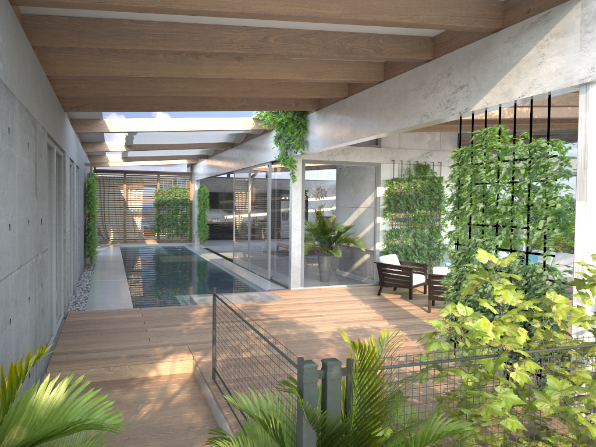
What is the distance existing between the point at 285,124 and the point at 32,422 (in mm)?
8649

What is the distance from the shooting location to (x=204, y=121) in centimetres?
1106

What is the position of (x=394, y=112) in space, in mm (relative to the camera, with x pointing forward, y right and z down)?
(6678, 1246, -1442)

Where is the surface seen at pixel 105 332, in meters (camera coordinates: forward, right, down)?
(6.89, -2.57, 1.45)

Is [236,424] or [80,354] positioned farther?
[80,354]

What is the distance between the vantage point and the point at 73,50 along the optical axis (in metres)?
4.73

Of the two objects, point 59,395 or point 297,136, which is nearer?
point 59,395

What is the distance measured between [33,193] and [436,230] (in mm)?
8865

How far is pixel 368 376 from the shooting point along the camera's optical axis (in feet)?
8.76

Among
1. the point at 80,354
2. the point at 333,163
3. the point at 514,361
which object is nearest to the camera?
the point at 514,361

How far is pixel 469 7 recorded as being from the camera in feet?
15.5

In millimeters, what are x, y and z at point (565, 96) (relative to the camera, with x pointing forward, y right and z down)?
(8179, 4238, -2015)

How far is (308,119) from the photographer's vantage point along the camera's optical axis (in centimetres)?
955

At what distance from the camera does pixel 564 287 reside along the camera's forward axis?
14.3ft

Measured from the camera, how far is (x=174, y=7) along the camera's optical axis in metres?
3.83

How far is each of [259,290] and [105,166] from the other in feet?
40.8

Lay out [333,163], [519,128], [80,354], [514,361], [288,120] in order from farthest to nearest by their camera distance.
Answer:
1. [519,128]
2. [333,163]
3. [288,120]
4. [80,354]
5. [514,361]

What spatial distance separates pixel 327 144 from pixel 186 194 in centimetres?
1513

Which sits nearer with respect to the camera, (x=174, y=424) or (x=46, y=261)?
(x=174, y=424)

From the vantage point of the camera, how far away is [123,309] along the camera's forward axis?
327 inches

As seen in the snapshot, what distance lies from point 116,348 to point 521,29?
5465mm

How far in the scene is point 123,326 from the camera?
284 inches

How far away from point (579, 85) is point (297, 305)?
19.2 ft
